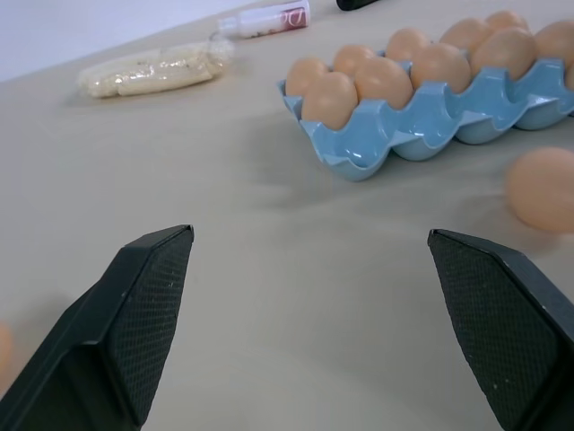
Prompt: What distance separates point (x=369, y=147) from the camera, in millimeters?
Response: 236 mm

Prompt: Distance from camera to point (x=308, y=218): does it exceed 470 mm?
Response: no

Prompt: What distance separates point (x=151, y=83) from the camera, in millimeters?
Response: 436 mm

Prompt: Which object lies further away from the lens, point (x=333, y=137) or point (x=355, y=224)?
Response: point (x=333, y=137)

